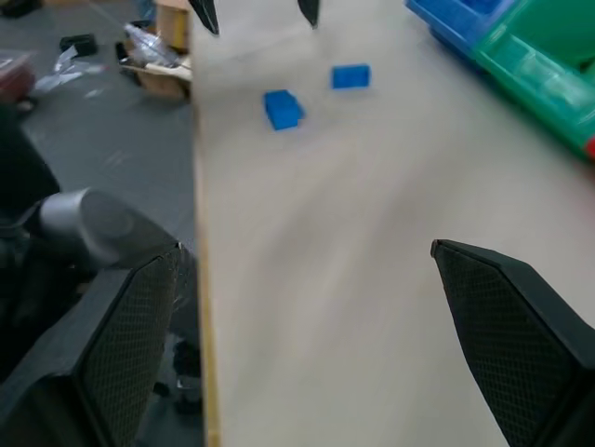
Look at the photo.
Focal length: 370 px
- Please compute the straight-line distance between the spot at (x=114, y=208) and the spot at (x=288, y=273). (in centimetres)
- Approx. 28.0 cm.
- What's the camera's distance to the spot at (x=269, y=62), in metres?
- Approx. 0.339 m.
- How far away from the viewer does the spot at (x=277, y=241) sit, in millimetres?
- Approx. 201 mm.
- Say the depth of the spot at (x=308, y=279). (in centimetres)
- Approx. 18.3 cm.
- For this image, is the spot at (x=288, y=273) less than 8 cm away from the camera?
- No.
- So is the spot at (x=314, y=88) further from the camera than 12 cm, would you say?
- Yes.
